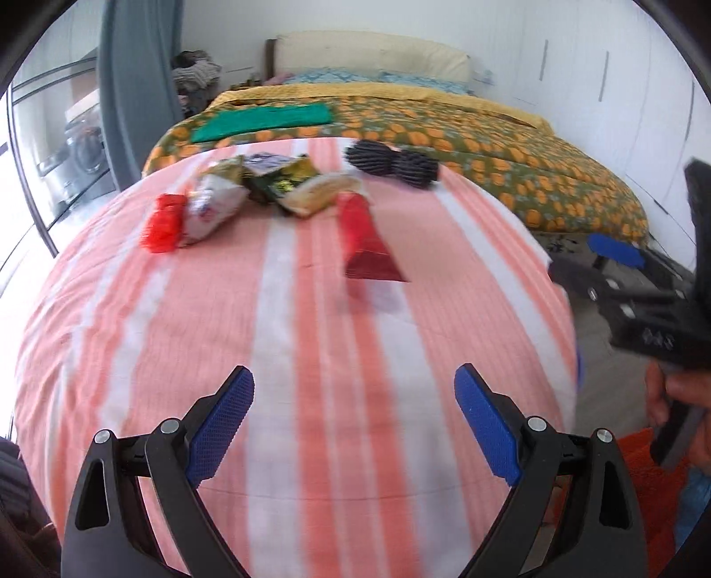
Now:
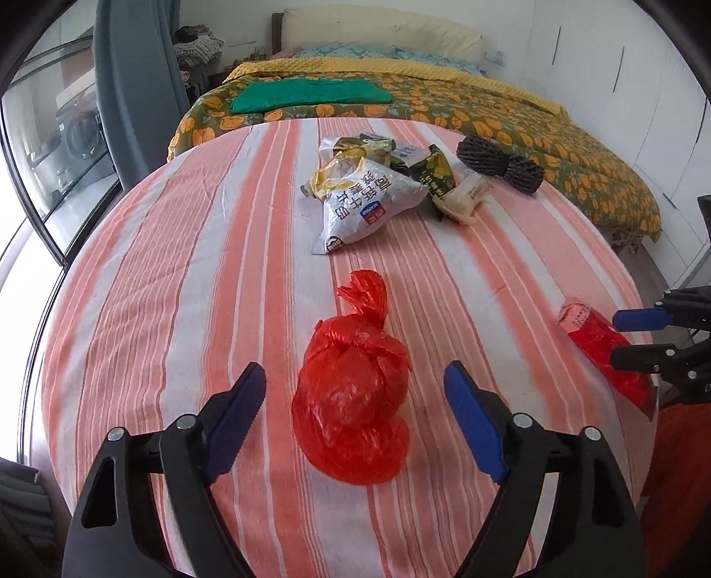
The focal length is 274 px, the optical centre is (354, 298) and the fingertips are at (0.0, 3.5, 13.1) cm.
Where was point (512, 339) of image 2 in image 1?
[288, 309]
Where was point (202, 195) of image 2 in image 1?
[139, 211]
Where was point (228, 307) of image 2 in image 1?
[118, 285]
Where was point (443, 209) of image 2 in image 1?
[285, 206]
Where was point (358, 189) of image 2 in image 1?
[200, 197]
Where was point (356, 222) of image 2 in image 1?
[196, 221]
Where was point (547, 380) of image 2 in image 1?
[307, 344]
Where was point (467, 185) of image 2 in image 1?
[309, 183]
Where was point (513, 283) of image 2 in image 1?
[325, 263]
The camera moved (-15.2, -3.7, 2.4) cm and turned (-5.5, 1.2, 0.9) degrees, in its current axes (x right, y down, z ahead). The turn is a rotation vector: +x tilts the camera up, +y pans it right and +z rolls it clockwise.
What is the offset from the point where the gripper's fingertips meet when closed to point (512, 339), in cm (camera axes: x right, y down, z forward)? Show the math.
In image 1: (288, 309)
Lens distortion: too large to triangulate
Estimated depth: about 15.8 cm
Right of the camera: about 10.5 cm
Down from the camera: about 2.7 cm
Offset = (right, down, depth) - fingertips = (10.5, 2.7, 15.8) - (0.0, 3.5, 13.1) = (10.5, -0.8, 2.7) cm
Between the fingers? no
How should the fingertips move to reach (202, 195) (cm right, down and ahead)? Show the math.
In image 1: (139, 211)
Lens distortion: too large to triangulate
Estimated depth: about 23.9 cm
Right of the camera: about -15.9 cm
Down from the camera: about -10.7 cm
Offset = (right, down, depth) - fingertips = (-15.9, -10.7, 23.9) - (0.0, 3.5, 13.1) = (-15.9, -14.2, 10.8) cm
Between the fingers? no
